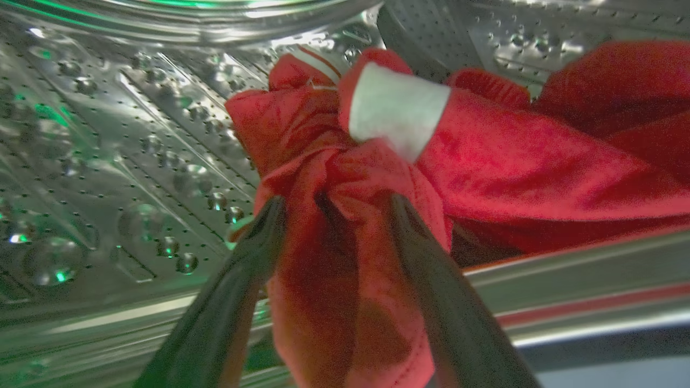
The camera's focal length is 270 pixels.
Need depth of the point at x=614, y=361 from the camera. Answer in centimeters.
8.0 cm
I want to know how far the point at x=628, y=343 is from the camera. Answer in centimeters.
7.9 cm
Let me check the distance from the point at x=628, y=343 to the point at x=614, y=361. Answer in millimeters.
7 mm
